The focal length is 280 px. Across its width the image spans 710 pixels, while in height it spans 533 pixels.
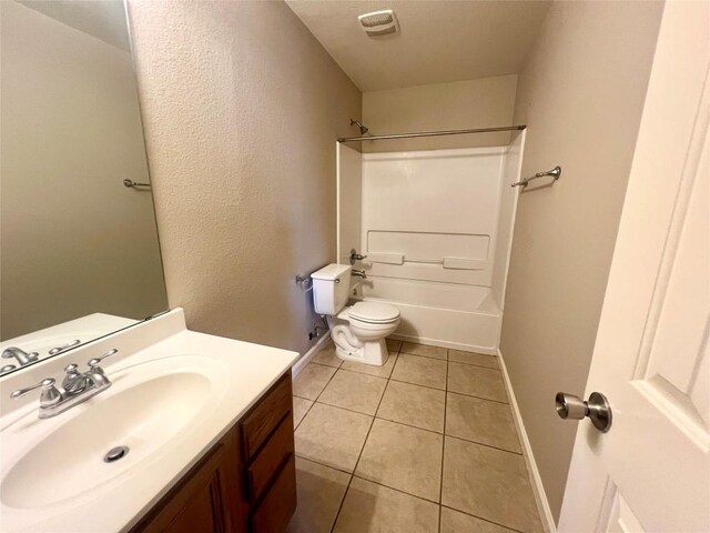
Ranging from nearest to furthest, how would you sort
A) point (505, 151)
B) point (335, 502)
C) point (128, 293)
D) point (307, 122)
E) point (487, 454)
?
point (128, 293)
point (335, 502)
point (487, 454)
point (307, 122)
point (505, 151)

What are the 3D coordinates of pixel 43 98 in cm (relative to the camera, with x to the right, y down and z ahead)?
(-84, -45, 76)

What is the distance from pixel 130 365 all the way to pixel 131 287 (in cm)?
27

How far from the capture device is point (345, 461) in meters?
1.41

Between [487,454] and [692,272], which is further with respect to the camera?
[487,454]

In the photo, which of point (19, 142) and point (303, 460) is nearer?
point (19, 142)

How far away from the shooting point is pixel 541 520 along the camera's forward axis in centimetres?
115

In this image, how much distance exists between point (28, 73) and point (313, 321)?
1868mm

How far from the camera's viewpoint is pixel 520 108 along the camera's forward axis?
220 centimetres

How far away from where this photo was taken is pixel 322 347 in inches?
95.5

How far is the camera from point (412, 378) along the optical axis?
6.77 feet

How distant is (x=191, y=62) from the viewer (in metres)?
1.11

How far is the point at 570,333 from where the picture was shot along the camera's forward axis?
103 cm

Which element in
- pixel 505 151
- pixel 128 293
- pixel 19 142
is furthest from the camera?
pixel 505 151

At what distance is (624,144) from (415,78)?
217 cm

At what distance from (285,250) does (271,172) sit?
0.47 metres

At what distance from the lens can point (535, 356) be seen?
140cm

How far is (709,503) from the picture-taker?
0.94 ft

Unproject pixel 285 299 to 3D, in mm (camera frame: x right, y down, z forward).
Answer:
(-447, 211, 1824)

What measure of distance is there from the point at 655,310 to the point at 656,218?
0.13 metres

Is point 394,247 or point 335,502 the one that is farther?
point 394,247

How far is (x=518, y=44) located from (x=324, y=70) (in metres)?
1.36

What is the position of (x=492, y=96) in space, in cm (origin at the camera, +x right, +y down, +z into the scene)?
(121, -150, 250)
